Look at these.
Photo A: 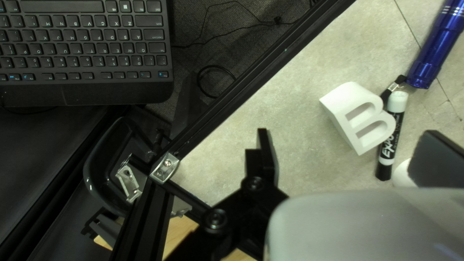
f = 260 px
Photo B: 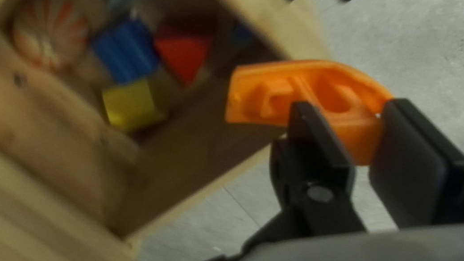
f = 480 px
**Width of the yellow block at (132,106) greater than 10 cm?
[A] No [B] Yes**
[A]

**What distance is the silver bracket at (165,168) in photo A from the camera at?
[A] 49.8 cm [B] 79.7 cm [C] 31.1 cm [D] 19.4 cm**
[C]

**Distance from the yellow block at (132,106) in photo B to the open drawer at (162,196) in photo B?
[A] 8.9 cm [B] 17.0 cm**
[A]

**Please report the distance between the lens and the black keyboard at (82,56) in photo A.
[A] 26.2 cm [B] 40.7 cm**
[B]

